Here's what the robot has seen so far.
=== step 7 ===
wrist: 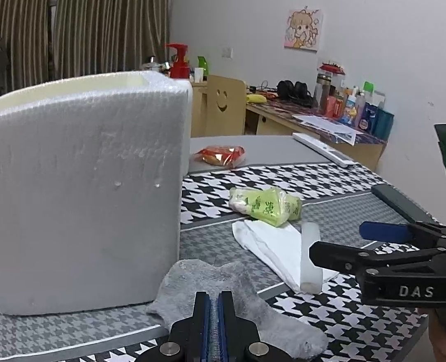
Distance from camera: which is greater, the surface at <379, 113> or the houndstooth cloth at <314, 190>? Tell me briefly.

Looks like the surface at <379, 113>.

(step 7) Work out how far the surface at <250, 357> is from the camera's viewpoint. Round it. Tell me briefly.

Depth: 6 centimeters.

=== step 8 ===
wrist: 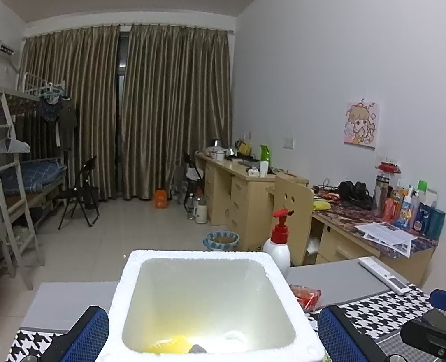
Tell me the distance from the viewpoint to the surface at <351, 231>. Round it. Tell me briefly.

About 90 centimeters from the camera.

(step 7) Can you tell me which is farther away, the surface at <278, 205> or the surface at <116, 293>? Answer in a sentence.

It's the surface at <278, 205>.

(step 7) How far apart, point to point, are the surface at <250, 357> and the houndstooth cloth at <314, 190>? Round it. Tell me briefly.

Roughly 37 centimeters.

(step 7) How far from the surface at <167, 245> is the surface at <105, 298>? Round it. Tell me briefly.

7 centimeters or so.

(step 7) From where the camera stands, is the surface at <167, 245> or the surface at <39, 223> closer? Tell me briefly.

Looks like the surface at <39, 223>.

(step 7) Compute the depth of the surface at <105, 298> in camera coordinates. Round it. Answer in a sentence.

Its depth is about 16 centimeters.

